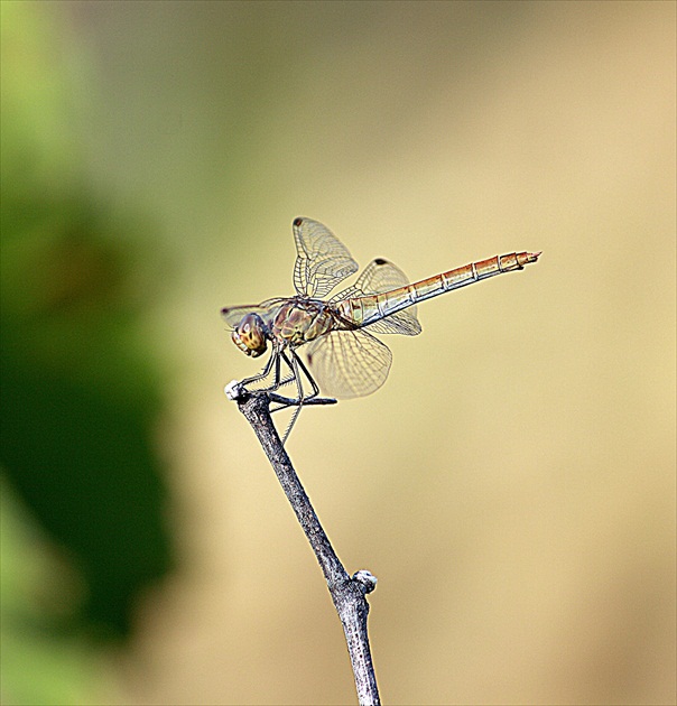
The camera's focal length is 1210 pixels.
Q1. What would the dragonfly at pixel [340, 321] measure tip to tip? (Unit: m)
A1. about 0.039 metres

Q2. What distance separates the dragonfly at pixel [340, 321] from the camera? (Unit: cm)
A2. about 14.0 centimetres

